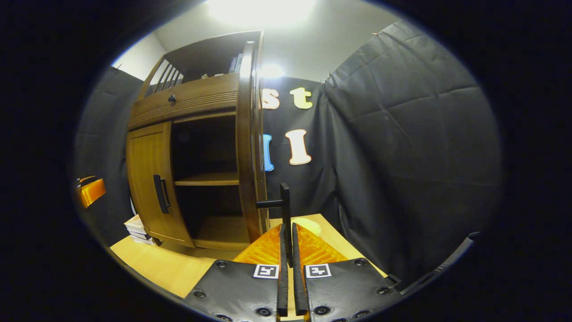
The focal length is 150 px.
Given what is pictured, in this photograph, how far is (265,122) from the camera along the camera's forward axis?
1138mm

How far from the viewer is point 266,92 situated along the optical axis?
44.58 inches

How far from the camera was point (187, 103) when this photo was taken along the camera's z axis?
333 millimetres

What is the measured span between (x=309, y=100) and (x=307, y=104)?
0.063m

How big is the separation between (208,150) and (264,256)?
794 millimetres

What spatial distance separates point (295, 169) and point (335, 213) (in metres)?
0.537

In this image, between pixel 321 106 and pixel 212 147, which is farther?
pixel 321 106

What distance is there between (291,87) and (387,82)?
36.99 inches

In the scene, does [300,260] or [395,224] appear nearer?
[300,260]

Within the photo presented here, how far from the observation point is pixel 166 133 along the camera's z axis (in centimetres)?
32.8

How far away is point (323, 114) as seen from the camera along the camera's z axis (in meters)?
1.211

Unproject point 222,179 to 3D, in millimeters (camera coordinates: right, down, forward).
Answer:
(-195, 50, 400)

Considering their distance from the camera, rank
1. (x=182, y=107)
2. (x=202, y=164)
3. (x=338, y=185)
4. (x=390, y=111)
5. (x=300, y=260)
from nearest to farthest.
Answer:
(x=300, y=260) → (x=182, y=107) → (x=390, y=111) → (x=202, y=164) → (x=338, y=185)

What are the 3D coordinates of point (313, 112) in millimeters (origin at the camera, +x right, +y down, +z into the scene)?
(242, -540, 1226)

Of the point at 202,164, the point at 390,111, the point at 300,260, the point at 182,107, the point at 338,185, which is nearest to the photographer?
the point at 300,260

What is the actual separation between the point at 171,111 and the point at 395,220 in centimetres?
111.3

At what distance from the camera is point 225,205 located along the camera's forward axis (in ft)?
2.545

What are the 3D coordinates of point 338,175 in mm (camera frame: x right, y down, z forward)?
(380, 96, 1002)

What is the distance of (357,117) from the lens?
794 mm

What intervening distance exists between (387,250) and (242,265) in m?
0.910

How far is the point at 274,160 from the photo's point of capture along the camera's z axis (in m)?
1.159

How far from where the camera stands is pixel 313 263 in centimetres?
6.8

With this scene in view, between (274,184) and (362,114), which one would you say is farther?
(274,184)
